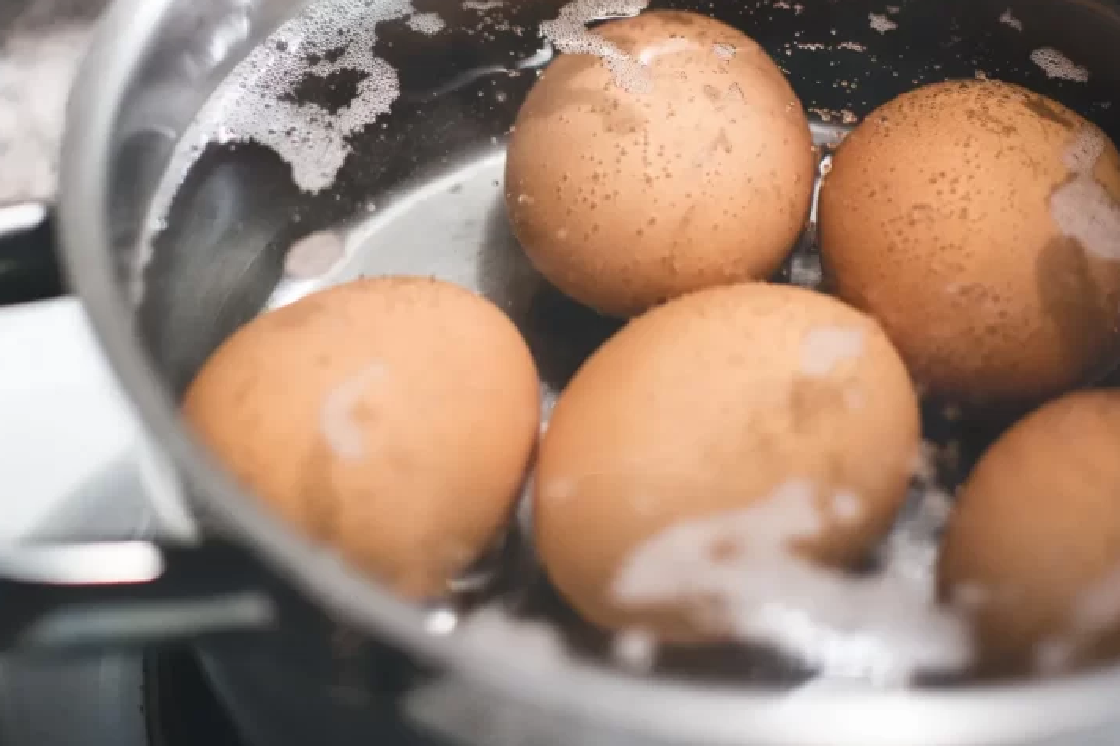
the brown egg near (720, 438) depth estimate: 9.0 in
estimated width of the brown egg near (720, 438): 1.6 in
